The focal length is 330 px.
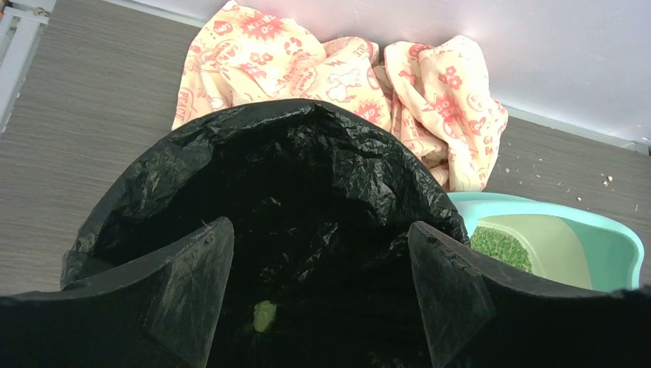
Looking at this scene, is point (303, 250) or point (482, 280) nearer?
point (482, 280)

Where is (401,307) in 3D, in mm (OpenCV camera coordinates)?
(54, 85, 232)

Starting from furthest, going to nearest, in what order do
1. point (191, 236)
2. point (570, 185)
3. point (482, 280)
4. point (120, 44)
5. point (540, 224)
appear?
point (570, 185) > point (540, 224) > point (120, 44) > point (191, 236) > point (482, 280)

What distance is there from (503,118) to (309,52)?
31.4cm

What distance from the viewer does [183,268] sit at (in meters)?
0.096

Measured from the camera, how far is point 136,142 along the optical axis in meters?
0.411

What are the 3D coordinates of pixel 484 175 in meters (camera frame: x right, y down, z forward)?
(0.221, -0.015, 0.456)

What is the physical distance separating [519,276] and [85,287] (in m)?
0.100

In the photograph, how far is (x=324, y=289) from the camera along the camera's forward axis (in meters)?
0.333

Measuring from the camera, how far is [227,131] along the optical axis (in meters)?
0.184

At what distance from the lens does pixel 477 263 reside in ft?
0.296

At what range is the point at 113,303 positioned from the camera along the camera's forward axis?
6.4cm

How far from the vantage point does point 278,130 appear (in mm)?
207

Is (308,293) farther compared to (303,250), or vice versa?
(303,250)

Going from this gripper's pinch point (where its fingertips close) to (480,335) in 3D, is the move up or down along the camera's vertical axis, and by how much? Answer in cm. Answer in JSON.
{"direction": "down", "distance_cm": 1.8}

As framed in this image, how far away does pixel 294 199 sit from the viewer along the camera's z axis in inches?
12.33

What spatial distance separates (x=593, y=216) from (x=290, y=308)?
36.0 centimetres

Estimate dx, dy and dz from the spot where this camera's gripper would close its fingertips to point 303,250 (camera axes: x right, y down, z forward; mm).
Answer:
(-22, 55, 227)

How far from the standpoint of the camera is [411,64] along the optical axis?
1.562 ft

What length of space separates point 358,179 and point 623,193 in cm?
69.9

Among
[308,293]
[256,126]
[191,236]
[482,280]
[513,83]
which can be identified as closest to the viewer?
[482,280]

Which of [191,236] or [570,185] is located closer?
[191,236]

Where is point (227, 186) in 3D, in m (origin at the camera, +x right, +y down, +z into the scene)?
(-0.075, 0.000, 0.254)

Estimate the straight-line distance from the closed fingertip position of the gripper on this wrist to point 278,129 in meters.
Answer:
0.083

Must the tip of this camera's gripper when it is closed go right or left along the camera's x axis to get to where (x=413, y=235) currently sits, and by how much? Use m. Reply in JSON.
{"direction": "right", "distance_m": 0.039}

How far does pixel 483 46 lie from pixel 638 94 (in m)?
0.304

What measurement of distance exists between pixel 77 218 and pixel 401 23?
0.477 meters
